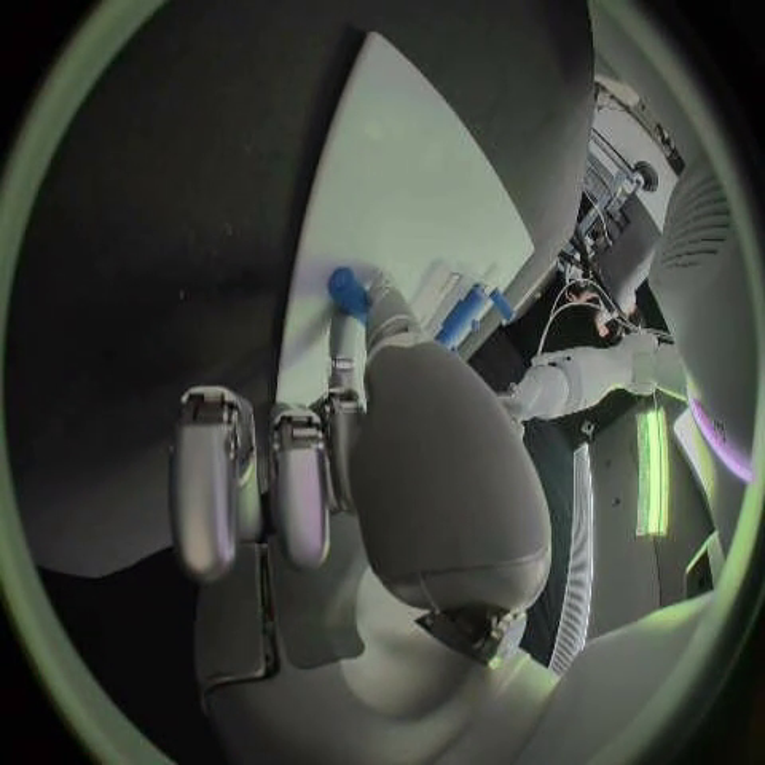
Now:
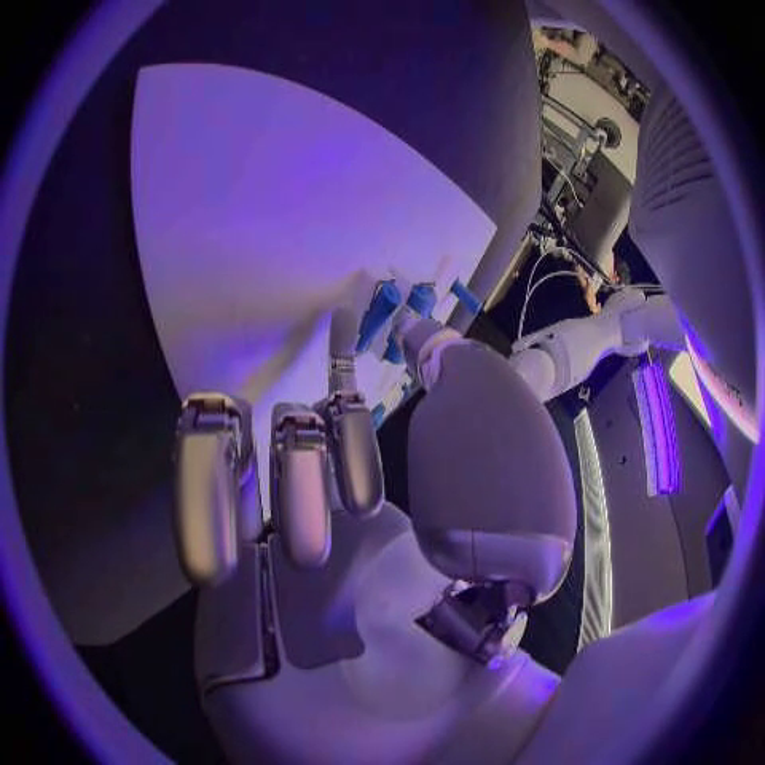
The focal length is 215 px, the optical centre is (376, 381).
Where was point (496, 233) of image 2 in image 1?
[533, 253]
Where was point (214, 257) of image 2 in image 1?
[361, 210]
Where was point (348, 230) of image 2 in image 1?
[443, 225]
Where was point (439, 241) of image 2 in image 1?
[492, 250]
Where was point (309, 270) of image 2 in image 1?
[411, 247]
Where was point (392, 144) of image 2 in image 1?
[485, 169]
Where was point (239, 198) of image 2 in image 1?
[392, 174]
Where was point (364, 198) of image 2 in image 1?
[458, 204]
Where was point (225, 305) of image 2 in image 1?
[352, 252]
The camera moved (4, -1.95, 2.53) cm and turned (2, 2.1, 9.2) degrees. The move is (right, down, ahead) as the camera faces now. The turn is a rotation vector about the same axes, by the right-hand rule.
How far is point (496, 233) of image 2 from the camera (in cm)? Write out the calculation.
Same point in image 1: (533, 253)
Lens distortion: too large to triangulate
Depth by eye ≈ 28.5 cm
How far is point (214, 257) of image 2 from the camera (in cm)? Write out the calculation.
Same point in image 1: (361, 210)
Lens distortion: too large to triangulate
Depth by eye ≈ 6.0 cm
